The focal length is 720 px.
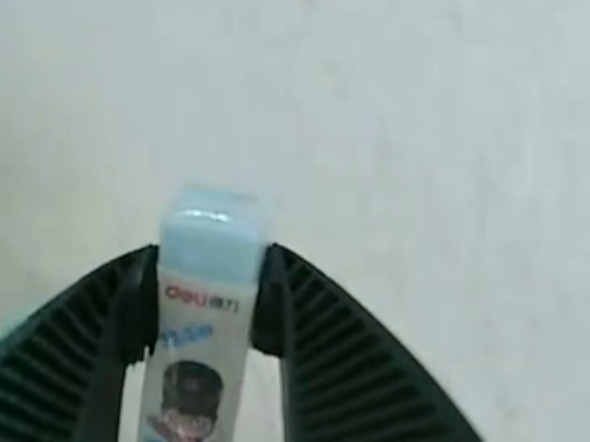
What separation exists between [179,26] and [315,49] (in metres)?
0.060

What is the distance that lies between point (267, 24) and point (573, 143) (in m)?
0.128

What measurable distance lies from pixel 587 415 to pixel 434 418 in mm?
220

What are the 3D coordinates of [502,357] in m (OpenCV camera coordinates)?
(0.079, 0.052, 0.293)

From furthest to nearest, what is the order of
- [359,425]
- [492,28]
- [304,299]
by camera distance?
[492,28]
[304,299]
[359,425]

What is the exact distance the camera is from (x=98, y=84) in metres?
0.310

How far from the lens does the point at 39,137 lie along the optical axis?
12.37 inches

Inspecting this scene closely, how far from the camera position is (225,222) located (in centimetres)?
12.8

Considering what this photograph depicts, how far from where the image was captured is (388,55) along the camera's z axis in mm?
294

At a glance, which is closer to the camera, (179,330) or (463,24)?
(179,330)

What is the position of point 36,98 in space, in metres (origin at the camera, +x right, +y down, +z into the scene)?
(-0.116, -0.055, 0.314)

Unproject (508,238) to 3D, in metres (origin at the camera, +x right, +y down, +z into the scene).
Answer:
(0.082, 0.006, 0.291)

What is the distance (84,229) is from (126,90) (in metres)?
0.064

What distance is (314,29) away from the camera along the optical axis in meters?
0.297

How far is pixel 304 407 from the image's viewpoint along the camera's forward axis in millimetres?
98

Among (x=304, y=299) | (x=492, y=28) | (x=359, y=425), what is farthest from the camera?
(x=492, y=28)

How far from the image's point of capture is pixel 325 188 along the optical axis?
0.299 metres

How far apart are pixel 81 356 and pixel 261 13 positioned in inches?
8.79

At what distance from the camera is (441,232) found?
294 mm

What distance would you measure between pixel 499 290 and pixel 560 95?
0.078 metres

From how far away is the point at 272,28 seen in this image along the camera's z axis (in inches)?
11.78

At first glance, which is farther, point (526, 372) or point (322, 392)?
point (526, 372)

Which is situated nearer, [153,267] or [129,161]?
[153,267]
